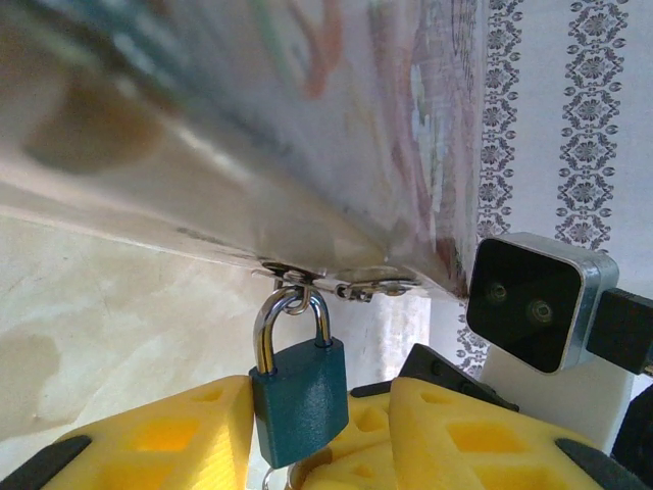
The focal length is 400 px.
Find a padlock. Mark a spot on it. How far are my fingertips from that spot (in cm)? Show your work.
Where the fingertips would meet: pixel (323, 395), depth ≈ 9.4 cm
Padlock: pixel (298, 382), depth ≈ 9.2 cm
Forward = object depth − fingertip depth = 9.2 − 9.4 = -0.2 cm
Right of the fingertips ≈ -0.6 cm
Down from the fingertips ≈ -0.4 cm
Total distance = √(forward² + right² + down²) = √((-0.2)² + (-0.6)² + (-0.4)²) = 0.7 cm
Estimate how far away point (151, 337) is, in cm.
12.5
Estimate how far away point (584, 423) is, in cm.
14.7
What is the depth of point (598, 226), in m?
0.584
